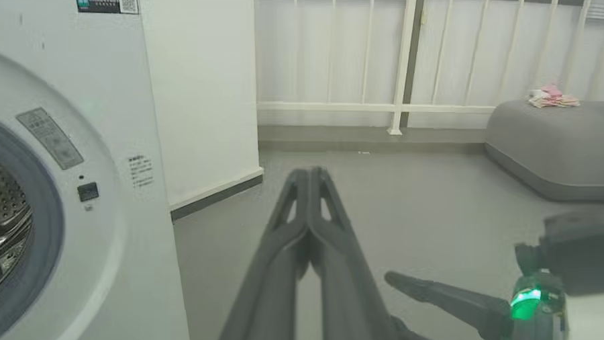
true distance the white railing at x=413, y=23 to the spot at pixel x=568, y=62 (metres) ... 0.9
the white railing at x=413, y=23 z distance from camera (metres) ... 1.7
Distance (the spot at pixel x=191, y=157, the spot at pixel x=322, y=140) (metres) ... 0.8
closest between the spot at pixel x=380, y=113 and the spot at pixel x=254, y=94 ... spot at pixel x=254, y=94
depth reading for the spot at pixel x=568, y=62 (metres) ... 1.7
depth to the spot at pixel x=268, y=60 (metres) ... 1.9
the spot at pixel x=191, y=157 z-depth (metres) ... 1.2
